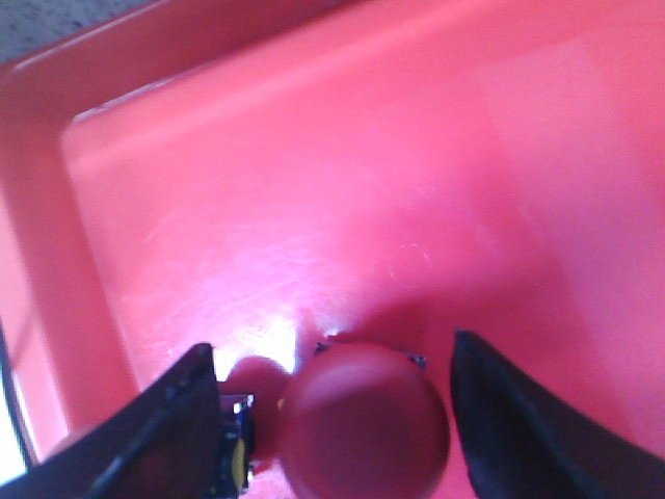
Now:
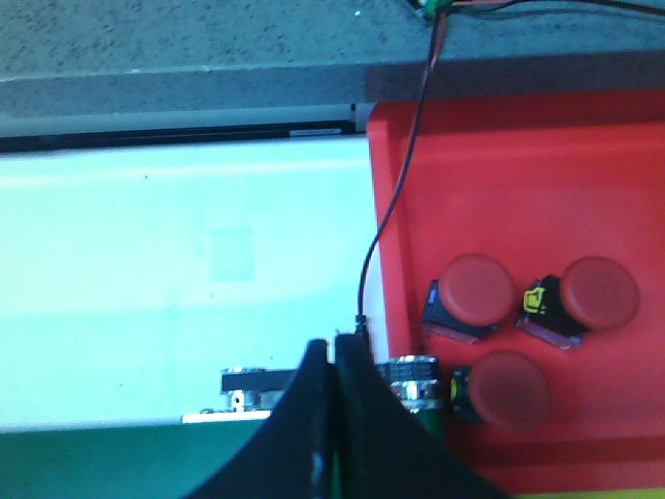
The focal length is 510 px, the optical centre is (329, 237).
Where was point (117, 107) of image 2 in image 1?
out of view
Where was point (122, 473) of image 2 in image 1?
out of view
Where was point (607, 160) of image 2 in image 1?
[411, 59]
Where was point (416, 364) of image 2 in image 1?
out of view
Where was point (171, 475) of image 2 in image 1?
out of view
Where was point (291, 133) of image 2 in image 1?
out of view
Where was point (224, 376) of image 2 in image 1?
out of view
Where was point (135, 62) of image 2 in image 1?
out of view
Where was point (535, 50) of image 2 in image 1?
out of view
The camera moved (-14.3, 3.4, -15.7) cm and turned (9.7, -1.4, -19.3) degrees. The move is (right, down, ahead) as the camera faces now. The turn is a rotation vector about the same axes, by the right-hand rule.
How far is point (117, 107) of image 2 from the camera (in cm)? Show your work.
Same point in image 1: out of view, so can't triangulate
Estimated depth ~ 31.6 cm
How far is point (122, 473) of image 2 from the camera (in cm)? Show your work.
Same point in image 1: out of view, so can't triangulate
Estimated depth ~ 24.3 cm
